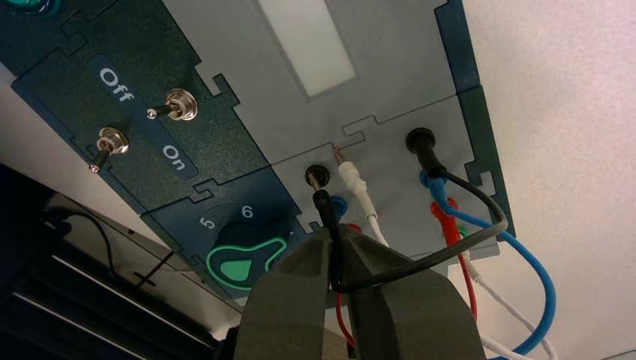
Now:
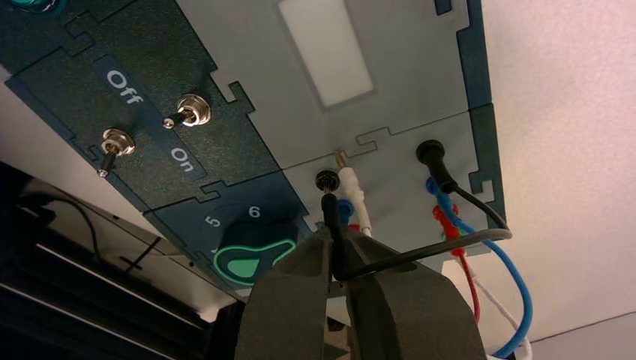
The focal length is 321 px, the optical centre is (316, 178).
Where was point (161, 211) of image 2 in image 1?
[157, 213]
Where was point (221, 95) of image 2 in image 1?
[206, 89]
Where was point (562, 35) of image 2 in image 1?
[563, 24]
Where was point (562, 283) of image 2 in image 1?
[595, 300]
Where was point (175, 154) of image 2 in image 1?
[166, 152]
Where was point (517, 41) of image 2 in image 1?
[515, 33]
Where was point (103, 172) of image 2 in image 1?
[95, 167]
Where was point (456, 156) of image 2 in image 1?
[449, 145]
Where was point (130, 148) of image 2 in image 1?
[125, 147]
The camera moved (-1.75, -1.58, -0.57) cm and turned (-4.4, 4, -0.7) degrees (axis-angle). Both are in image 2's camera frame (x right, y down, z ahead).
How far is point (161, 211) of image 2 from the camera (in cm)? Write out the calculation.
Match in image 1: (157, 213)
Lens distortion: small
Corrected for the turn = (157, 213) rotated by (4.4, -4, 0.7) degrees = (129, 187)
Shift in x = 129 − 161 = -32 px
Pixels from centre = 129 − 316 = -187 px
Depth = (focal length × move right − pixels from centre × move ahead) ÷ shift = (321 × (-1.75) − (-187) × (-0.57)) ÷ (-32) = (-561.75 − 106.59) ÷ (-32) = -668.34 ÷ (-32) = 20.9 cm
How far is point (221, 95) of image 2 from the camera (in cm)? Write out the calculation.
Match in image 1: (206, 89)
Lens distortion: small
Corrected for the turn = (206, 89) rotated by (4.4, -4, 0.7) degrees = (178, 57)
Shift in x = 178 − 221 = -43 px
Pixels from centre = 178 − 316 = -138 px
Depth = (focal length × move right − pixels from centre × move ahead) ÷ shift = (321 × (-1.75) − (-138) × (-0.57)) ÷ (-43) = (-561.75 − 78.66) ÷ (-43) = -640.41 ÷ (-43) = 14.9 cm
